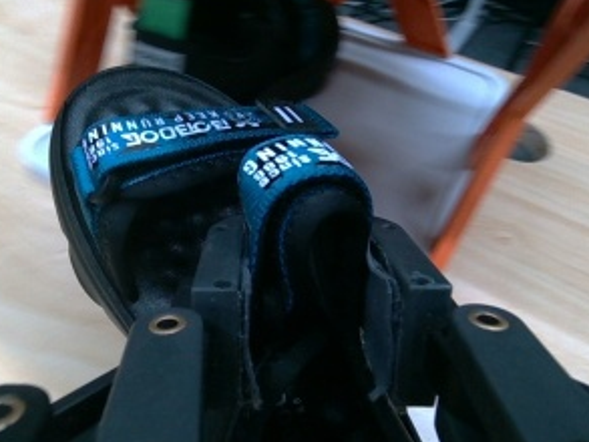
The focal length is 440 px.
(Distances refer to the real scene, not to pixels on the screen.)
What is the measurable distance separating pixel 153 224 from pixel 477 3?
196.2cm

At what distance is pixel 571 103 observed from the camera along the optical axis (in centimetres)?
35.0

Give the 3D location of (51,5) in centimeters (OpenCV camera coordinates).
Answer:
(-21.5, -19.1, 36.9)

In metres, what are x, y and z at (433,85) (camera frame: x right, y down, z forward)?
(0.102, -0.101, 0.331)

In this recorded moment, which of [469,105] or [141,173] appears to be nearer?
[141,173]

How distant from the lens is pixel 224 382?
0.253ft

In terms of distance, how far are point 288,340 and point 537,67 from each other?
0.464ft

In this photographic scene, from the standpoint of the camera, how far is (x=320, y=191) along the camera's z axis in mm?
87

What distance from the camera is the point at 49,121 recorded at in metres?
0.258

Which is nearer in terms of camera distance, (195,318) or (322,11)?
(195,318)

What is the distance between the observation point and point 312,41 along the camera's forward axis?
28.2 cm

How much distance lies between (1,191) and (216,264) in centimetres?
21.9

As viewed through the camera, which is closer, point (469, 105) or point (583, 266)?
point (583, 266)

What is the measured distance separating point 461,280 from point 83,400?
0.682 feet

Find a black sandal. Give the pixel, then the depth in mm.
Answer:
[143,167], 110 mm

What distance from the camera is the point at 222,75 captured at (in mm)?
217

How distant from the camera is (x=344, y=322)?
8.8 centimetres

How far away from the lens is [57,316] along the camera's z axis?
197 millimetres
